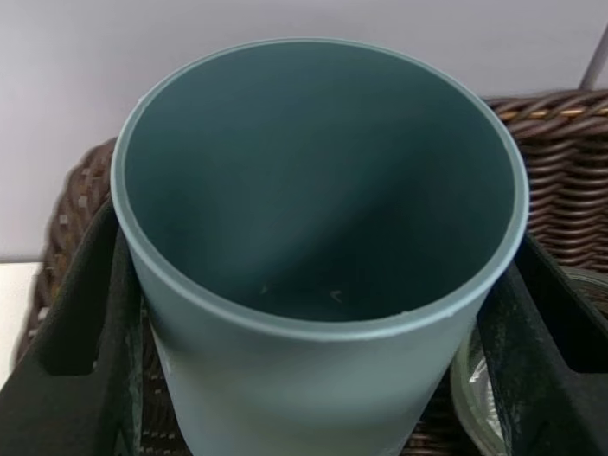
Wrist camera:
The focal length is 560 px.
**Question:** Which would the camera see as farther away: pixel (x=233, y=442) or pixel (x=165, y=6)?
**Answer:** pixel (x=165, y=6)

**Question:** Does pixel (x=218, y=436) fall at a range of less than 6 cm from the camera? Write 1 for yes and 0 for no.
**Answer:** 0

**Question:** Give me the difference in range between pixel (x=64, y=155) and pixel (x=500, y=33), the first being farther. Use centimeters.
**Answer:** 4.7

**Question:** Can you tell how far pixel (x=349, y=350) is from the camera? Use centimeters.
**Answer:** 8.0

**Question:** Guess how far pixel (x=584, y=197) is from the lens. Use centimeters.
**Answer:** 22.3

